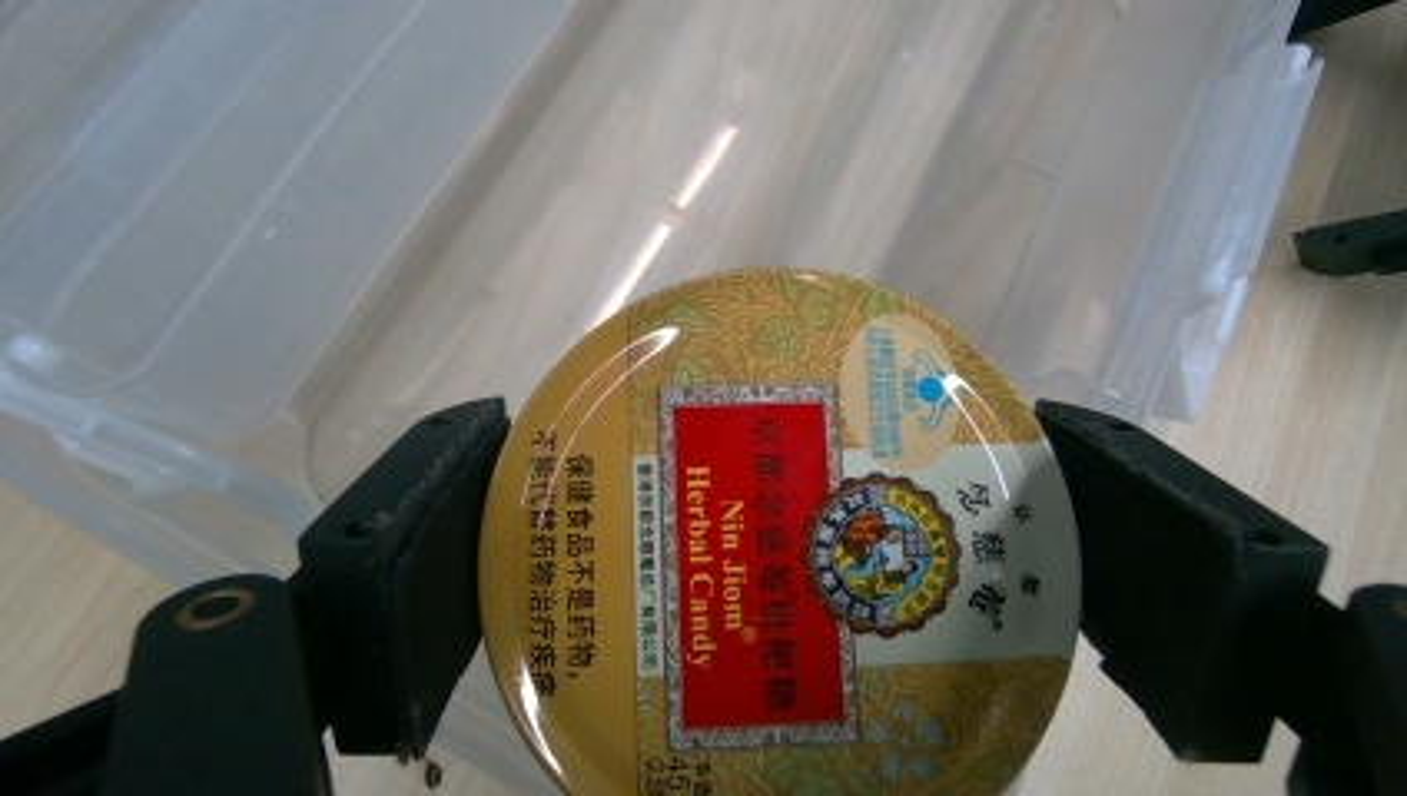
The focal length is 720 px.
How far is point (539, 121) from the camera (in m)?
0.25
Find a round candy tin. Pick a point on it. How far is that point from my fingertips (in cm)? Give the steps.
Where the fingertips would meet: pixel (765, 446), depth ≈ 11.4 cm
Round candy tin: pixel (778, 555), depth ≈ 7.5 cm
Ahead = object depth − fingertip depth = 7.5 − 11.4 = -3.9 cm
Right of the fingertips ≈ -0.2 cm
Down from the fingertips ≈ 0.9 cm
Total distance = √(ahead² + right² + down²) = √((-3.9)² + (-0.2)² + 0.9²) = 4.0 cm
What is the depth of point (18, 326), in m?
0.23
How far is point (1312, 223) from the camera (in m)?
0.25
